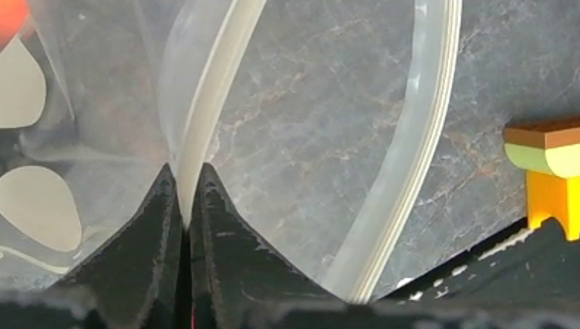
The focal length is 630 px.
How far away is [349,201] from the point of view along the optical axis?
0.371m

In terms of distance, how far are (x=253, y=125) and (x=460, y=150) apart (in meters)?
0.137

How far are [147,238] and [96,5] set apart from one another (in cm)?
22.4

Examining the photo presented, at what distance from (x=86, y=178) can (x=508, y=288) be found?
0.915 feet

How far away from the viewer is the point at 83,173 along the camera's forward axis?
11.71 inches

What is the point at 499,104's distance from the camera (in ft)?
1.340

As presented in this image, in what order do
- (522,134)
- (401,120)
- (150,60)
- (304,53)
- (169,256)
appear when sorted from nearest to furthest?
(169,256) → (150,60) → (304,53) → (401,120) → (522,134)

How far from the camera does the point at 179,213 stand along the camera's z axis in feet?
0.367

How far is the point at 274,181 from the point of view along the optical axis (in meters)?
0.347

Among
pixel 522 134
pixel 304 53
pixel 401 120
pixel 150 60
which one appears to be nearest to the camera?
pixel 150 60

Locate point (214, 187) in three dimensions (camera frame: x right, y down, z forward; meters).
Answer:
(-0.016, 0.004, 0.128)

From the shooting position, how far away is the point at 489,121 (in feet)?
1.333

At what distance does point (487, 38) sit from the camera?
39.7cm

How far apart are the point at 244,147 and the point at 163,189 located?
8.41 inches

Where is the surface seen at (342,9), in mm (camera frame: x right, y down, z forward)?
(28, -86, 350)

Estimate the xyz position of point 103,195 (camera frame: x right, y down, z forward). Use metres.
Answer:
(-0.092, 0.016, 0.303)

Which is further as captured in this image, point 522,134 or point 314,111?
point 522,134

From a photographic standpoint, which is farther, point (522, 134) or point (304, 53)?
point (522, 134)

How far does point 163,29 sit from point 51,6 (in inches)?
2.20

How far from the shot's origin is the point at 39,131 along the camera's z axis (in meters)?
0.284

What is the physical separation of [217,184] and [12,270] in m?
0.202

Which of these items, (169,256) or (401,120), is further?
(401,120)

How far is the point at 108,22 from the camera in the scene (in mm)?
294
